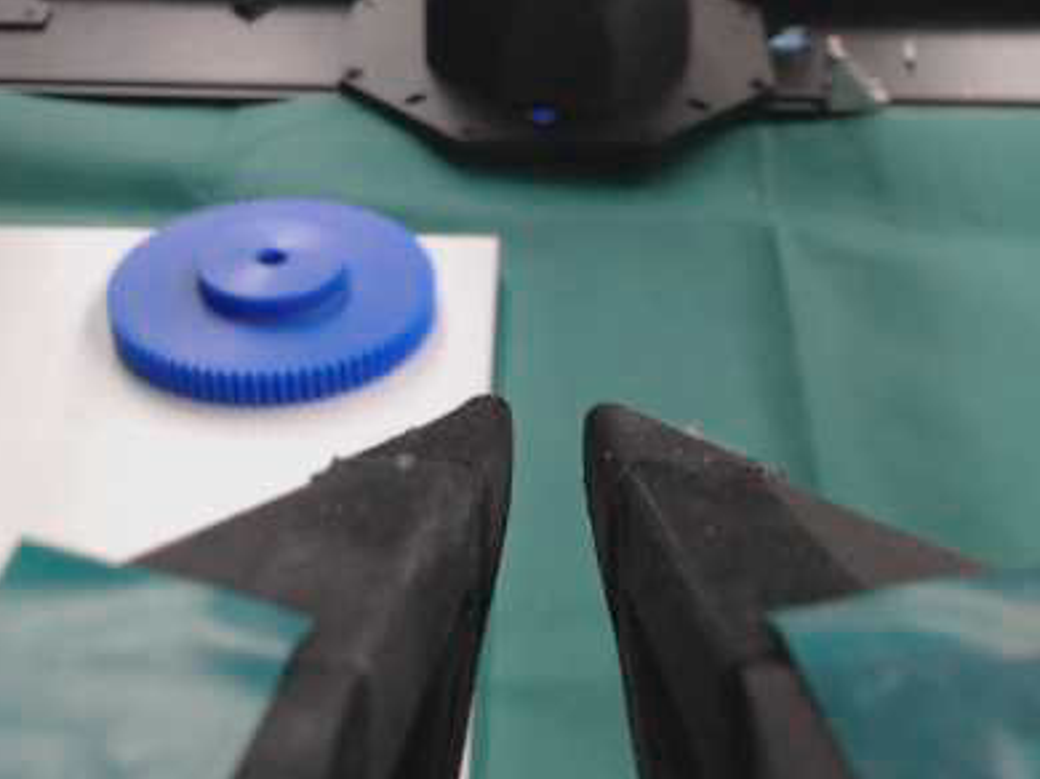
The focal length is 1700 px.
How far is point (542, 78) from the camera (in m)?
0.677
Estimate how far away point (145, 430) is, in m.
0.513
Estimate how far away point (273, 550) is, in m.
0.097
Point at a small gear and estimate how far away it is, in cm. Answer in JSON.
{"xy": [270, 302], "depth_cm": 53.6}
